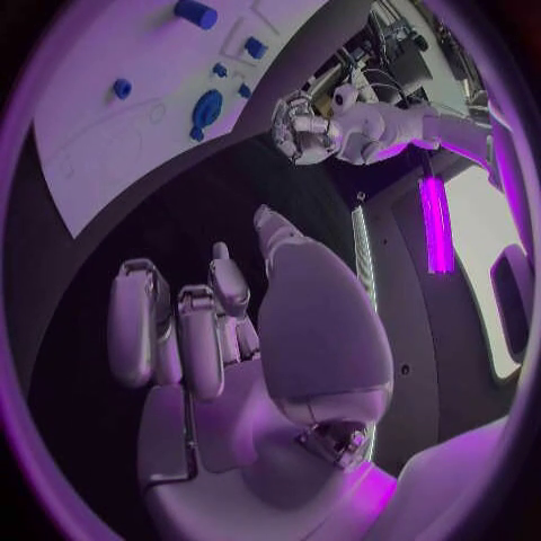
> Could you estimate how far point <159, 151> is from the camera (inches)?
about 7.0 inches
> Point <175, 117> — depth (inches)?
about 6.1 inches
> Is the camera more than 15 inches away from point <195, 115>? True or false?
false
